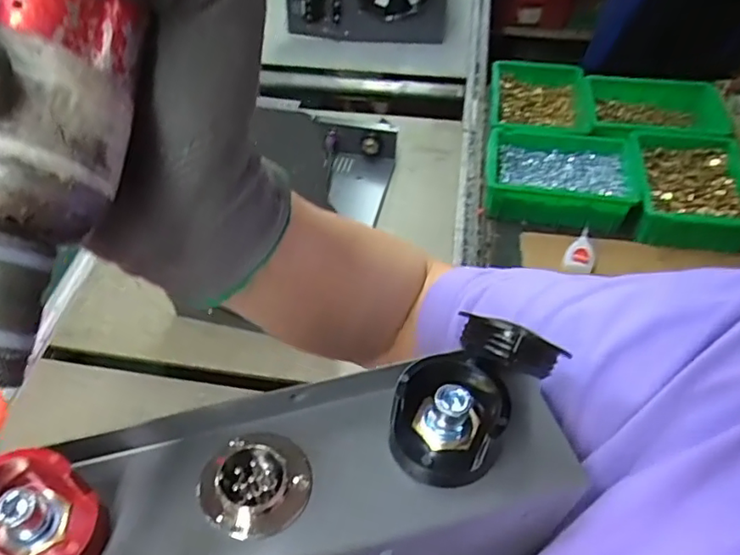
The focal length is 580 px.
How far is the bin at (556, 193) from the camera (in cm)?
99.4
